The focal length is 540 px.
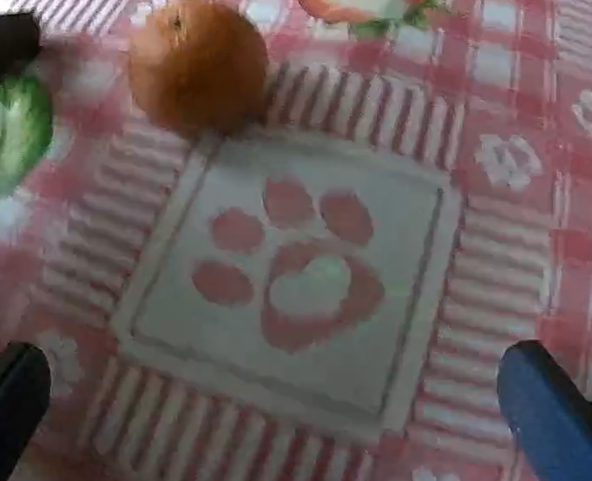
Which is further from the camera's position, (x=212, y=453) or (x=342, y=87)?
(x=342, y=87)

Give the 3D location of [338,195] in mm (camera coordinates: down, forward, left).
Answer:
(-12, 141, -11)

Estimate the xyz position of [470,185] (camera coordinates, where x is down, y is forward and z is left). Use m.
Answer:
(-0.015, 0.141, -0.048)

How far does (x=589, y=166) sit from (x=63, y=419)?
0.16m

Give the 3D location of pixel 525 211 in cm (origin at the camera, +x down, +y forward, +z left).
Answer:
(-0.7, 13.7, -6.3)

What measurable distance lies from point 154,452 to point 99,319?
0.04 meters

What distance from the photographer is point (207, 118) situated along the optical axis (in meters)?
0.14

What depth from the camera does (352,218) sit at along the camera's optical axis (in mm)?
138

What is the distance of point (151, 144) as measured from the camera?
0.499 ft

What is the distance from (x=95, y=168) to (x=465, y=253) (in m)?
0.11

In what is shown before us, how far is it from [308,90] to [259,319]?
7.1 cm

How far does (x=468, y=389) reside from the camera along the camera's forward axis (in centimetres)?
11.9

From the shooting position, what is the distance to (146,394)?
122 mm

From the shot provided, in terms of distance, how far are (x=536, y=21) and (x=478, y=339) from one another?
0.12 meters

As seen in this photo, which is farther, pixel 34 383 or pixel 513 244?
pixel 513 244

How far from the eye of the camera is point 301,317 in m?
0.13

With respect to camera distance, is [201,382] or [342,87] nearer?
[201,382]

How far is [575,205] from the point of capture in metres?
0.14

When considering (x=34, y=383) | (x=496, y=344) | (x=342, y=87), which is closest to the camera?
(x=34, y=383)

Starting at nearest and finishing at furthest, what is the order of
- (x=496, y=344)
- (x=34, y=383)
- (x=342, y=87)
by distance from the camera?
(x=34, y=383), (x=496, y=344), (x=342, y=87)

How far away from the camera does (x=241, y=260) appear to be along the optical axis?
0.444 ft

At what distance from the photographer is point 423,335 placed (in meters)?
0.12

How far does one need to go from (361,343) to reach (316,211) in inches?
1.45
